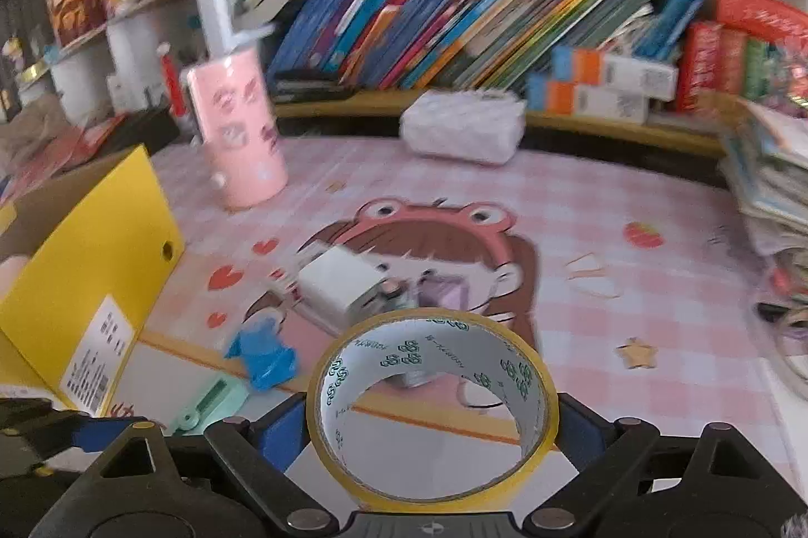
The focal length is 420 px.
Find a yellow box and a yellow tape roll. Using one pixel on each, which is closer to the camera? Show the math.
Yellow box: pixel (100, 237), depth ≈ 23.1 cm
Yellow tape roll: pixel (467, 345), depth ≈ 15.5 cm
Comparison: 15.5 < 23.1
Closer to the camera: yellow tape roll
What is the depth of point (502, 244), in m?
0.320
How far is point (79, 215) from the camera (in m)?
0.208
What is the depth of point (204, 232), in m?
0.373
